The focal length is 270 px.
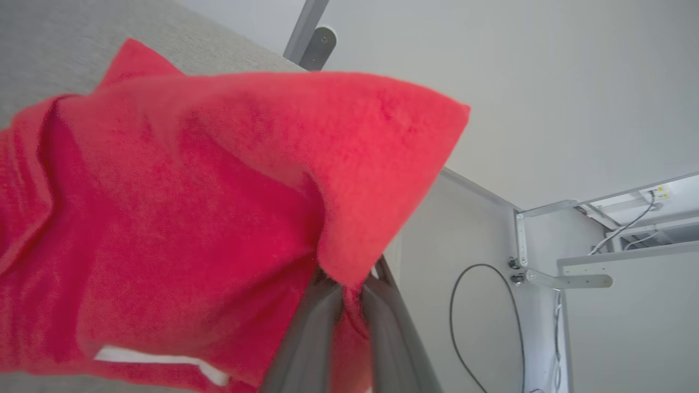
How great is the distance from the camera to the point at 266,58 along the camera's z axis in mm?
280

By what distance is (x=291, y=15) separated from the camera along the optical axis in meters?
0.39

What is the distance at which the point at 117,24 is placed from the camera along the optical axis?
20.7 cm

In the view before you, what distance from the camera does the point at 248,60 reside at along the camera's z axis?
10.45 inches

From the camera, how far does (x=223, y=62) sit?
0.25 meters

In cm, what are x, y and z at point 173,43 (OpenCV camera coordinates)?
(-15.1, -13.1, 22.8)

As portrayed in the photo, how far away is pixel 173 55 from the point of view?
224mm

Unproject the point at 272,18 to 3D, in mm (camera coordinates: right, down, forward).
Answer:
(-114, -264, 399)

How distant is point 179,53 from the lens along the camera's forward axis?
228 millimetres

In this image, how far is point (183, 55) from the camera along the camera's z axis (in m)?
0.23

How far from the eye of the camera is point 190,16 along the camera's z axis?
249 millimetres
